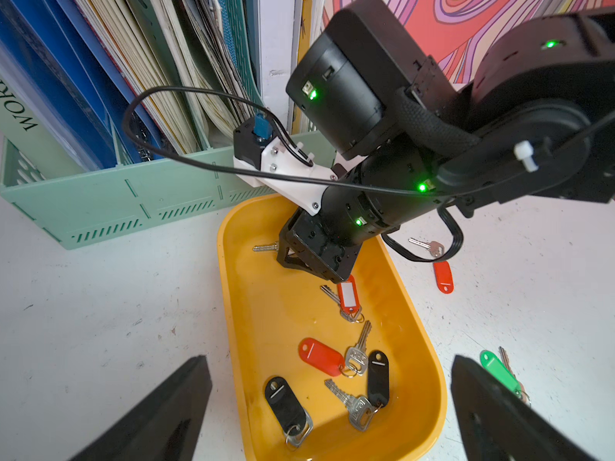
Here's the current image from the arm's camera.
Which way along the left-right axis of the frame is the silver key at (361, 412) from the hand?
right
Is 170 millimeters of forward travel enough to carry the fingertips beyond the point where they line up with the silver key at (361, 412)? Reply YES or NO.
YES
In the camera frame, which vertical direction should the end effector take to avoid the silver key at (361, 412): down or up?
up
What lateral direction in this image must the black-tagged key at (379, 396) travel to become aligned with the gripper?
left
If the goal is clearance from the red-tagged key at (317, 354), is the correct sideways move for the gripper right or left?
right
